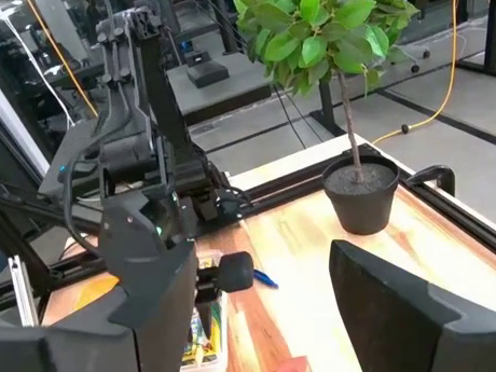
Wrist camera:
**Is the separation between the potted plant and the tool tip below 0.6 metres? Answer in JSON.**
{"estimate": true}

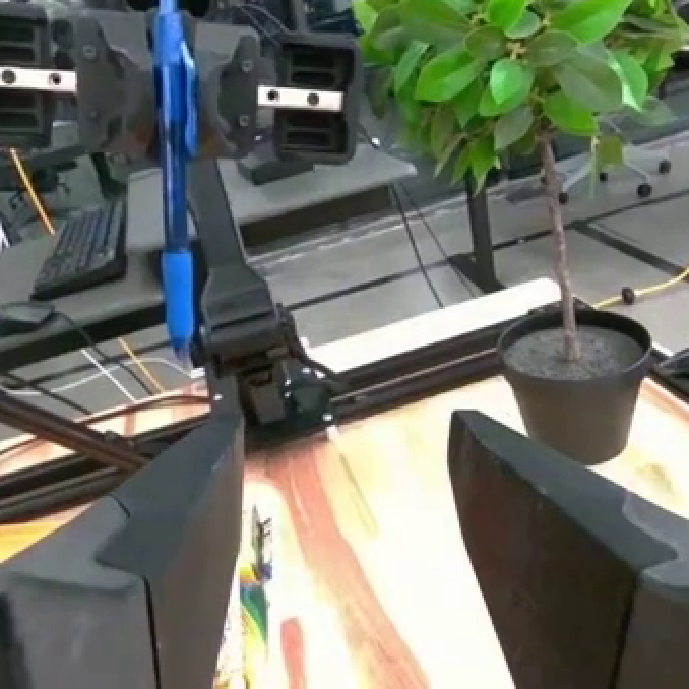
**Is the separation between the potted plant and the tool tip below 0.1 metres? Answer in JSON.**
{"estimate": false}

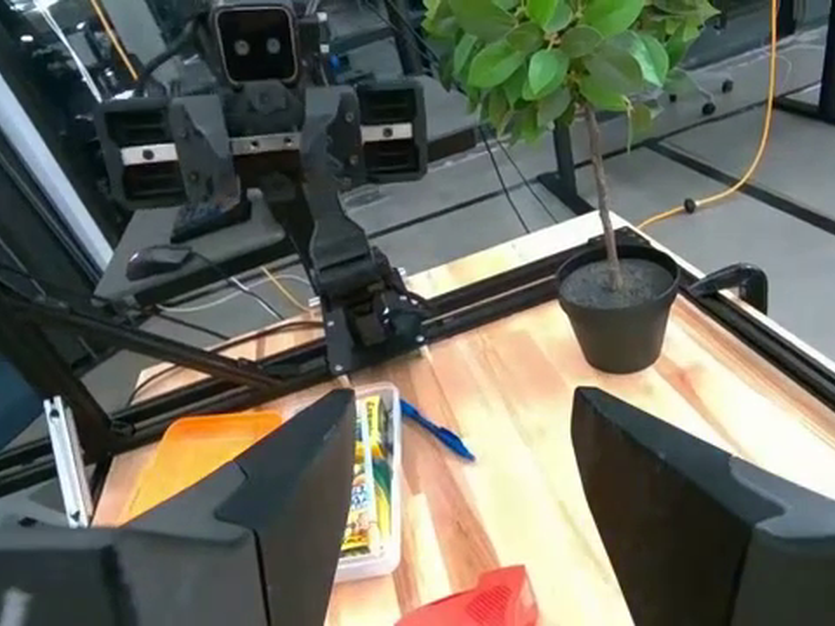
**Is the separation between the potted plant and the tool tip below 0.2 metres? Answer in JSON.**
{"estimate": false}

